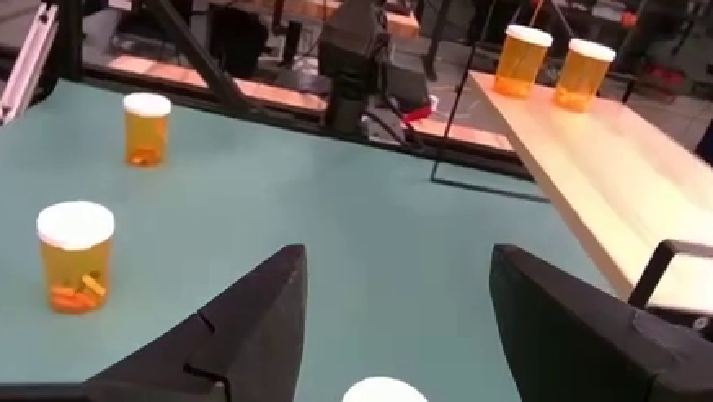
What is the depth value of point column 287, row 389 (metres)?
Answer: Approximately 0.089 metres
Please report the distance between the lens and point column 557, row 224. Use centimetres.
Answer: Approximately 64.6 centimetres
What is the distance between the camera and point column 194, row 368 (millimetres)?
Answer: Approximately 61 millimetres
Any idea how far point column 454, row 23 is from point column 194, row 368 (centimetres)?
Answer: Approximately 429.6 centimetres
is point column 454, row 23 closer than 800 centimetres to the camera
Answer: Yep
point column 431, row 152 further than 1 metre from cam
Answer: Nope
